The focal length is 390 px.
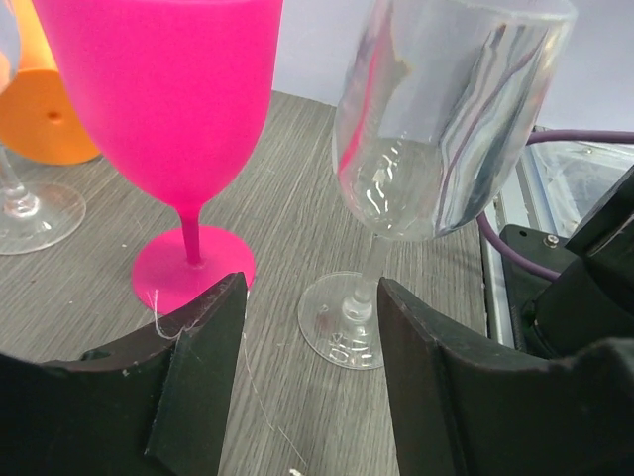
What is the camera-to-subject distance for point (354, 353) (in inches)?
8.72

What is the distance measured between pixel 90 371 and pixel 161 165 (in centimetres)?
11.6

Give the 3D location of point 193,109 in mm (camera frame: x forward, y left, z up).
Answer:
(131, 42, 44)

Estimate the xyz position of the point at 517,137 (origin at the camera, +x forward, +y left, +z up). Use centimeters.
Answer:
(12.3, -6.4, 3.3)

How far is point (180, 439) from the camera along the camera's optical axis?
7.9cm

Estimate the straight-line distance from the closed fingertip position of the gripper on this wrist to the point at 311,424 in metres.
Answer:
0.086

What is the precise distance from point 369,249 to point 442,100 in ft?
0.568

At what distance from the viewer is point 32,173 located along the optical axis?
282 millimetres

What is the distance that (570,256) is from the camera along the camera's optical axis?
296mm

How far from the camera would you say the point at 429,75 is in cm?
11.1

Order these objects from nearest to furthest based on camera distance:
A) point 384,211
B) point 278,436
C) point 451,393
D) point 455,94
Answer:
1. point 451,393
2. point 455,94
3. point 384,211
4. point 278,436

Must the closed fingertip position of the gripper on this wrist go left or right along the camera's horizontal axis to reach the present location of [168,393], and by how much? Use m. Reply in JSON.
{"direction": "left", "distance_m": 0.025}

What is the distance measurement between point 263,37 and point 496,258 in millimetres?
236

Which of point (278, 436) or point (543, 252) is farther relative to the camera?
point (543, 252)

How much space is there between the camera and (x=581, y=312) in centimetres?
20.4

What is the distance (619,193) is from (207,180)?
17.5cm

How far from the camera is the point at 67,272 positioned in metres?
0.230

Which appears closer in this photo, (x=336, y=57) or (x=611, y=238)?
(x=611, y=238)

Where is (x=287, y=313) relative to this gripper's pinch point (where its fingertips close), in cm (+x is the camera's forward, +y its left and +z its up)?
(8.4, 1.5, -2.7)

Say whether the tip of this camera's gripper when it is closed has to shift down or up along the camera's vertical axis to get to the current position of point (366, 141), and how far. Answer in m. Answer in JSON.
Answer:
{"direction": "up", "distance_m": 0.051}

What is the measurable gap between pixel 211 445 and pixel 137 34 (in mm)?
115

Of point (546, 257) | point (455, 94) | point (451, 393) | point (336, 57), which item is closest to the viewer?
point (451, 393)

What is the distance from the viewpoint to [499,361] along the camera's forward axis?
7.0 cm

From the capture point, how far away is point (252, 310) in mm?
231

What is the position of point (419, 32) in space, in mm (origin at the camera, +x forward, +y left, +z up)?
(106, -28, 57)

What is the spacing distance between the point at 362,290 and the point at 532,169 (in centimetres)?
26.6

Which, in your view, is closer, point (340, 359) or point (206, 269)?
point (340, 359)
